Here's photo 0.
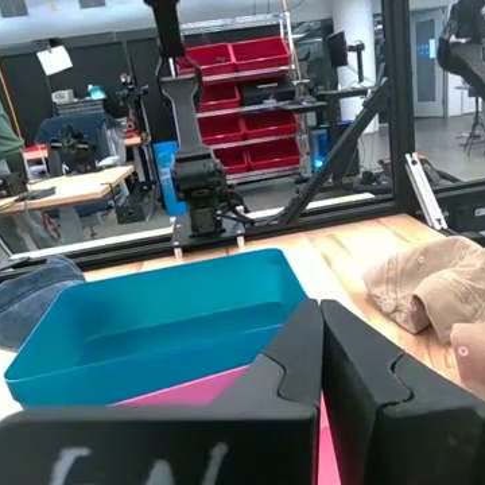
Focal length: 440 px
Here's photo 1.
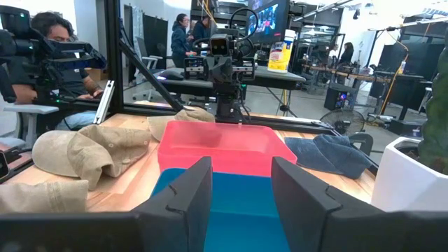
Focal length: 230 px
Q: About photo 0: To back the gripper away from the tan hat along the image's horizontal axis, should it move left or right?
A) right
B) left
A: B
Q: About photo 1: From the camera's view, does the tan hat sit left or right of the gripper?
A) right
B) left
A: B
